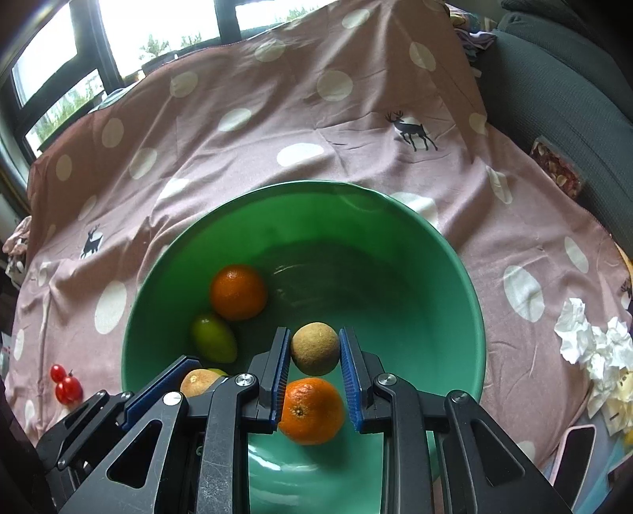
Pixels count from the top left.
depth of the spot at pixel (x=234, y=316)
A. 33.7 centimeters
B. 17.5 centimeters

B.

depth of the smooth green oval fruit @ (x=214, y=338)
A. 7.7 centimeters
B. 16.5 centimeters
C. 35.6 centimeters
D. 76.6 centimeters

B.

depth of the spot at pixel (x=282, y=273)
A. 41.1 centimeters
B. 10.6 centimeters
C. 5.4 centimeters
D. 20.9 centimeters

D.

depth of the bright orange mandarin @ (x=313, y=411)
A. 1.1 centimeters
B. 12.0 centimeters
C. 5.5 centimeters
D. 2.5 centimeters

B.

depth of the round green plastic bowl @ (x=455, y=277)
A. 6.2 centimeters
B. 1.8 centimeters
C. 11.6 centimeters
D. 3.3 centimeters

C.

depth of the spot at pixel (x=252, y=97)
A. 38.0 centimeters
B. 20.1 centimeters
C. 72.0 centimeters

A.

